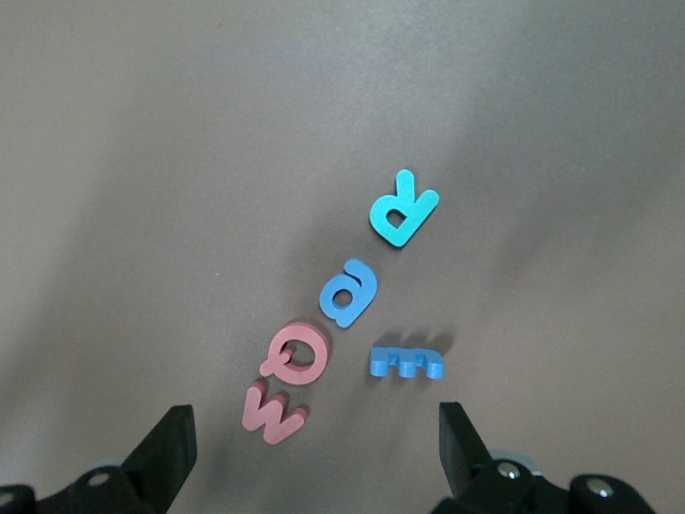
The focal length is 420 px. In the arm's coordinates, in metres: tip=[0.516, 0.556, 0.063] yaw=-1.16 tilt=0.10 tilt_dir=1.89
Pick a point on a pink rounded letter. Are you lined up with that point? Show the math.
Pink rounded letter: pixel (276, 364)
Going straight down, the gripper lands at: (334, 356)
Error right in the picture ≈ -0.030 m
Error up in the picture ≈ -0.002 m
Picture right, in the arm's axes = (cos(yaw), sin(yaw)) = (cos(-1.16), sin(-1.16)) = (0.399, -0.917)
Picture up, in the arm's axes = (-sin(yaw), cos(yaw)) = (0.917, 0.399)
Move = error right * picture right + error up * picture up = -0.030 * (0.399, -0.917) + (-0.002) * (0.917, 0.399) = (-0.014, 0.027) m
New position = tip + move = (0.516, 0.556) + (-0.014, 0.027) = (0.502, 0.583) m
Distance to move = sqrt((-0.014)^2 + 0.027^2) = 0.030 m
Lined up (within 0.02 m)? 0.030 >= 0.02, so no
